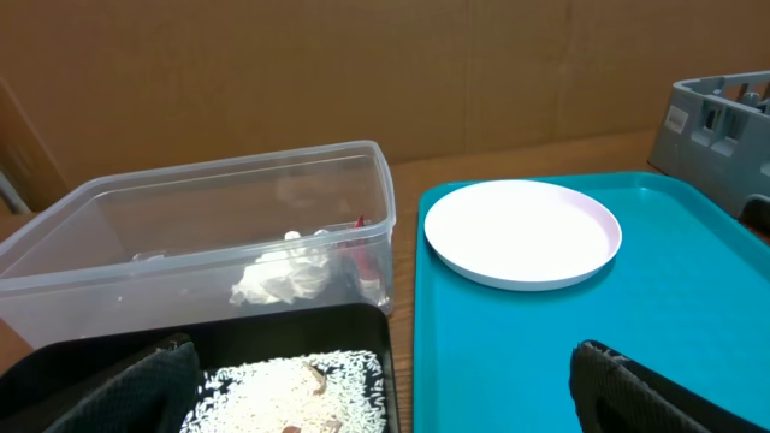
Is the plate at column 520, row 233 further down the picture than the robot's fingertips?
no

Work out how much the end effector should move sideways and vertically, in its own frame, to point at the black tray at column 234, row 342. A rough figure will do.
left: 0.11 metres; down: 0.14 metres

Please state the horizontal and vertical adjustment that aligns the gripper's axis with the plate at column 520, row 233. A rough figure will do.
right: 0.14 metres; down: 0.12 metres

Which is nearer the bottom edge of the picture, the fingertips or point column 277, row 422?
point column 277, row 422

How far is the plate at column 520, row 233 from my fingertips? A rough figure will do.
about 0.34 metres

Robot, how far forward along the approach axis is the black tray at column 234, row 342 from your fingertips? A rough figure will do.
about 0.15 metres

